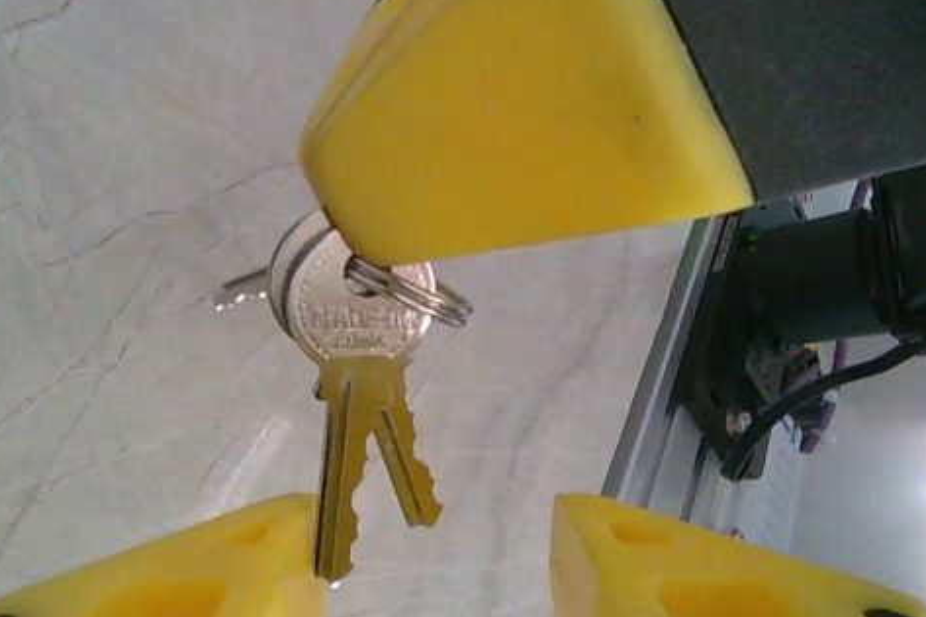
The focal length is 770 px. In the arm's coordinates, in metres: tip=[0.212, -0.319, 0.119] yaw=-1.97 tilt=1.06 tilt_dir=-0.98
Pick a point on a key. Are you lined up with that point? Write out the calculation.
Key: pixel (333, 476)
Where the gripper would land, going straight down: (99, 537)
Error right in the picture: about -0.013 m, ignoring height (the point only appears right of the landing spot because of the viewpoint)
Error up in the picture: about 0.006 m
Picture right, in the arm's axes = (cos(yaw), sin(yaw)) = (cos(-1.97), sin(-1.97)) = (-0.389, -0.921)
Picture up, in the arm's axes = (-sin(yaw), cos(yaw)) = (0.921, -0.389)
Move = error right * picture right + error up * picture up = -0.013 * (-0.389, -0.921) + 0.006 * (0.921, -0.389) = (0.011, 0.010) m
Goal = tip + move = (0.212, -0.319) + (0.011, 0.010) = (0.223, -0.309) m
Length of the move = sqrt(0.011^2 + 0.010^2) = 0.015 m
Lined up (within 0.02 m)? 0.015 < 0.02, so yes
